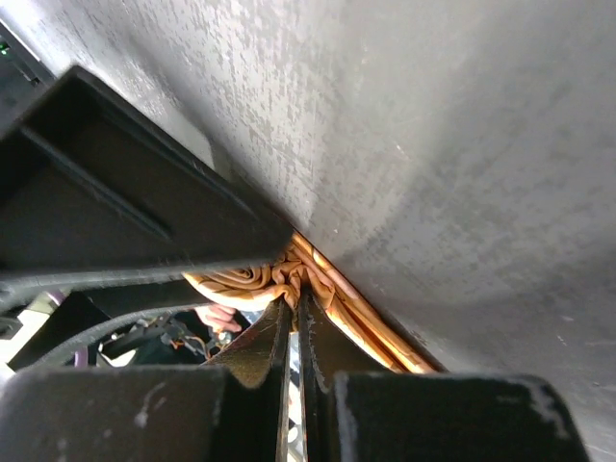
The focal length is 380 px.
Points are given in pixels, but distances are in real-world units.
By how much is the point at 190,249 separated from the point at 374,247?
2.12 inches

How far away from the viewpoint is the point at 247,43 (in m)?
0.065

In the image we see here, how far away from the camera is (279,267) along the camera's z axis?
0.128 meters

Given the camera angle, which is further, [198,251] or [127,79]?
[127,79]

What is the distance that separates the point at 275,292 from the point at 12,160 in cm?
8.4

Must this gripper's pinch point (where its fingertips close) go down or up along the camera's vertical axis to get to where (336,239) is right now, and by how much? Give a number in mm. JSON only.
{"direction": "up", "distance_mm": 19}

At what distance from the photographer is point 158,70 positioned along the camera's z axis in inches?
4.48

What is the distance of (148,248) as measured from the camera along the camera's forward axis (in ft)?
0.352

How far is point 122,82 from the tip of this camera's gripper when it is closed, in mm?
119

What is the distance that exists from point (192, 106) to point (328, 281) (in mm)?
69

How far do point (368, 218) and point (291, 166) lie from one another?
0.023 m

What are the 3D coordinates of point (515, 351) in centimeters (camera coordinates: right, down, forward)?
(3.9, 2.2, 7.1)

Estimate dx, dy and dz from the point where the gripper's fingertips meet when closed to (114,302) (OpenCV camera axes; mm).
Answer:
(-80, 9, 12)

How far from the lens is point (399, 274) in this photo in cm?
8.6

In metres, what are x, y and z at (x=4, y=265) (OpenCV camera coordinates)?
(-0.081, 0.008, 0.099)

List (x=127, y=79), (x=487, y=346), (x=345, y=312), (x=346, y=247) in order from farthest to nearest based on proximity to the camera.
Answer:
(x=127, y=79) > (x=345, y=312) > (x=346, y=247) > (x=487, y=346)

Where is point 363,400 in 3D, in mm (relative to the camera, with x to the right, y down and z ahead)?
(5, 14, 32)

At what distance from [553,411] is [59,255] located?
4.55 inches

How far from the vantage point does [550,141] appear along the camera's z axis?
0.037 m

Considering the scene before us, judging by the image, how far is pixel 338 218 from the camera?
0.090 metres

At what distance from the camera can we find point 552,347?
0.060m

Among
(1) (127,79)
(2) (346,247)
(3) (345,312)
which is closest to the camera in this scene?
(2) (346,247)

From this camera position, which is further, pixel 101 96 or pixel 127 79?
pixel 127 79

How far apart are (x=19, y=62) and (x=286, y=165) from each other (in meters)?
0.480

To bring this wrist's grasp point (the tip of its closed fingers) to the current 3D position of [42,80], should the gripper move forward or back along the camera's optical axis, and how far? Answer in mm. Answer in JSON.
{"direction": "forward", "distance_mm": 254}

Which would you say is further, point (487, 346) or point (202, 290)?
point (202, 290)

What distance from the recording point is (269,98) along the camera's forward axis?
0.240 ft
